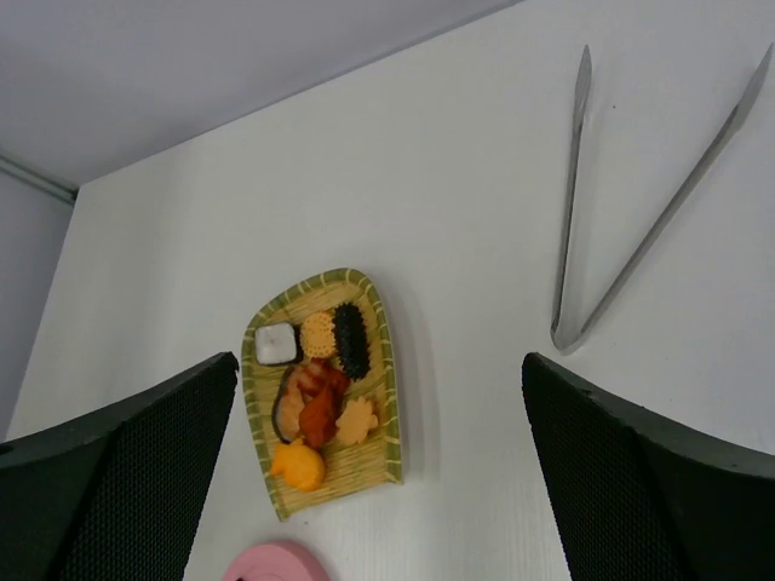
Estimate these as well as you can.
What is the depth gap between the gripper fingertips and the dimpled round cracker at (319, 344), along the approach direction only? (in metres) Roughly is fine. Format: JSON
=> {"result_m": 0.18}
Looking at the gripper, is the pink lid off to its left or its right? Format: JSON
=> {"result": "left"}
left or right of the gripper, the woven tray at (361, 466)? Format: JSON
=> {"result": "left"}
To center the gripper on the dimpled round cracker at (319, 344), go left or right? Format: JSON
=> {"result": "left"}
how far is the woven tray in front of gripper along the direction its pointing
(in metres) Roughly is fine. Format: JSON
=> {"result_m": 0.06}
